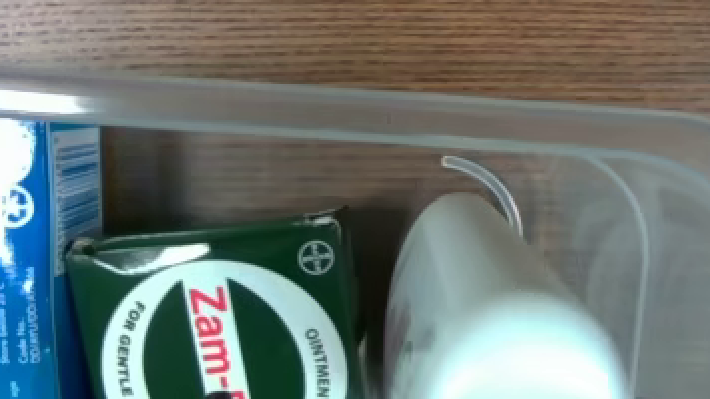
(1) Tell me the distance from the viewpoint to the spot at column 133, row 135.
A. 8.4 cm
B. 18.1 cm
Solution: B.
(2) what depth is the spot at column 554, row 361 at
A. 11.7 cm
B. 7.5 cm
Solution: B.
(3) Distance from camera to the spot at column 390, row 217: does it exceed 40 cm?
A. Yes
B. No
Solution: B.
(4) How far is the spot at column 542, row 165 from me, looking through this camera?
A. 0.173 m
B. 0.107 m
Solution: A.
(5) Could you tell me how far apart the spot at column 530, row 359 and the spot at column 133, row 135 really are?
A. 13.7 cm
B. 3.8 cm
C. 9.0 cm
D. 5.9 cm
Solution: A.
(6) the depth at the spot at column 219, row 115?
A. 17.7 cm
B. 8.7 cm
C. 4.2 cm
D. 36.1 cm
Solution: A.
